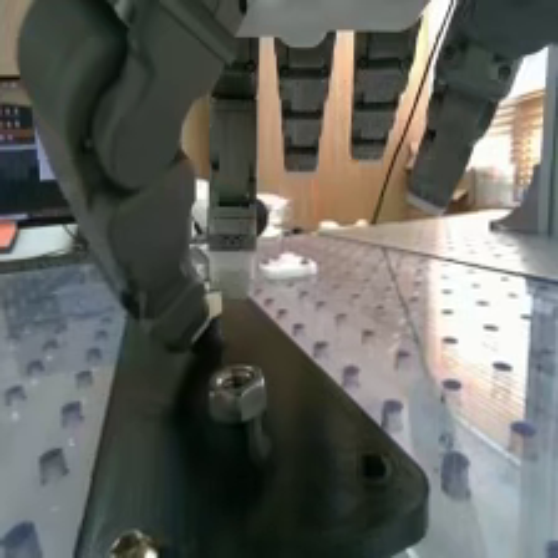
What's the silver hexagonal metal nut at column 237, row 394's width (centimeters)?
About 1.2 centimeters across.

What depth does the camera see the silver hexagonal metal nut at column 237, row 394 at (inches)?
Around 2.9 inches.

